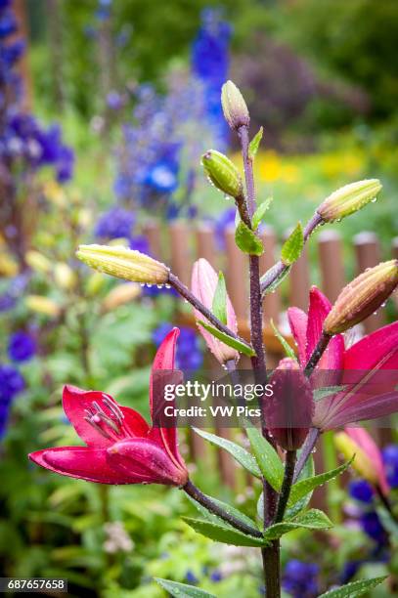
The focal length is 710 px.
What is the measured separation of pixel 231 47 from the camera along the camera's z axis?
12.8m

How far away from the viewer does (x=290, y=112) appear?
10.2m

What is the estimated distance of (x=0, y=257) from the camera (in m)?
2.16

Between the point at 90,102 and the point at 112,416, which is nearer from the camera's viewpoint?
the point at 112,416

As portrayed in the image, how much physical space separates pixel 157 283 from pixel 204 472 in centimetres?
161

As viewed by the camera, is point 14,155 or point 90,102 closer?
point 14,155

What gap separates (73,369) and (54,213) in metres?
1.04

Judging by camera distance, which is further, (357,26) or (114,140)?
(357,26)

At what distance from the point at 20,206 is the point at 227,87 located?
6.04ft

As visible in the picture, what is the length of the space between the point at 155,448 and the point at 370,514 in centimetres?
75

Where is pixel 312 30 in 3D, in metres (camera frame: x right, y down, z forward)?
(1.89, -4.48, 11.86)

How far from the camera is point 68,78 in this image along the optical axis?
27.6 ft

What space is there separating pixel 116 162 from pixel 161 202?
36 centimetres

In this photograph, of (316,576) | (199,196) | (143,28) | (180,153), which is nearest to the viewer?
(316,576)

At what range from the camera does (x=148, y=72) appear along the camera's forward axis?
11.7 meters

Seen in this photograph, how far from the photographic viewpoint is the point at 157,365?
418 mm

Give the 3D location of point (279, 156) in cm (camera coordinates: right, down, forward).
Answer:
(105, -187, 931)

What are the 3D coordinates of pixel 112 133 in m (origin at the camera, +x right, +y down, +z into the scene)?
(-0.43, -0.83, 3.54)

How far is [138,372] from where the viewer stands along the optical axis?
69.4 inches

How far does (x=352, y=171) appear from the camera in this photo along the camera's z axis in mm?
7020

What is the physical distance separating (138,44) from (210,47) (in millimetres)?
6929

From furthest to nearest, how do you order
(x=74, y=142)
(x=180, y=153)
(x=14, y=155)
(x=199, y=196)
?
1. (x=74, y=142)
2. (x=199, y=196)
3. (x=180, y=153)
4. (x=14, y=155)

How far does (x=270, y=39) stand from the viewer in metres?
11.9
